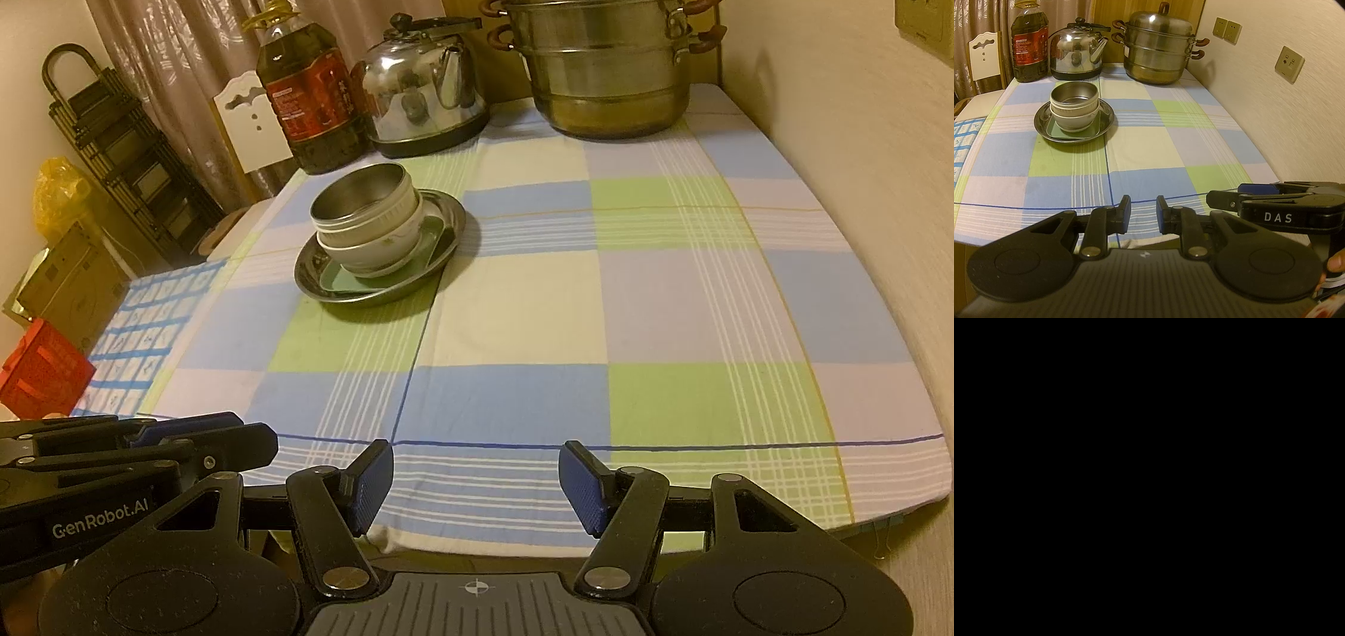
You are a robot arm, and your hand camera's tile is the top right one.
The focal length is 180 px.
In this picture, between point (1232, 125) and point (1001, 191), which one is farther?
point (1232, 125)

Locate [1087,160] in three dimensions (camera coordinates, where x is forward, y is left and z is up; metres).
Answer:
(0.390, 0.128, -0.013)

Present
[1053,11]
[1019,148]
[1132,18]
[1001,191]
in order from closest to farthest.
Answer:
1. [1001,191]
2. [1019,148]
3. [1132,18]
4. [1053,11]

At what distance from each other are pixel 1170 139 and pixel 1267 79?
37.8 cm

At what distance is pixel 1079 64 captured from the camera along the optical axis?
59.9 cm

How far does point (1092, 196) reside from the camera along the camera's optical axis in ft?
1.090

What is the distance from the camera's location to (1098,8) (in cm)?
58.1

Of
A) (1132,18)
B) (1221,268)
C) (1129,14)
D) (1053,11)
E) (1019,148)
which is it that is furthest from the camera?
(1053,11)

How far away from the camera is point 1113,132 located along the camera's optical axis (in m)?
0.462

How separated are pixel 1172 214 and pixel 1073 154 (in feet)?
1.128

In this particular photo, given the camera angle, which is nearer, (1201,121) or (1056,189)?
(1056,189)

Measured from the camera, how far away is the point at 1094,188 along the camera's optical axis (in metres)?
0.345

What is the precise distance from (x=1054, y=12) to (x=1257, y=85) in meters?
1.653

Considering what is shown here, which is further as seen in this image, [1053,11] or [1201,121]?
[1053,11]

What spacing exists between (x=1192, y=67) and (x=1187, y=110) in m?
0.421

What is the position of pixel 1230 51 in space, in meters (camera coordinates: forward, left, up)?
(0.578, -0.334, 0.409)

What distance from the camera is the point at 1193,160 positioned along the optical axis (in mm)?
436

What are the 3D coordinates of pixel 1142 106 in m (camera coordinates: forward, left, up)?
(0.568, 0.012, 0.155)

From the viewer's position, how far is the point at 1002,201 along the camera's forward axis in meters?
0.271

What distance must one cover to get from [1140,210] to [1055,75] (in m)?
0.622

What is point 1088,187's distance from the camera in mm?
344

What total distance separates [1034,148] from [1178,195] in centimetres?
34.8

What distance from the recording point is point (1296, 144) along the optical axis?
1.242 feet
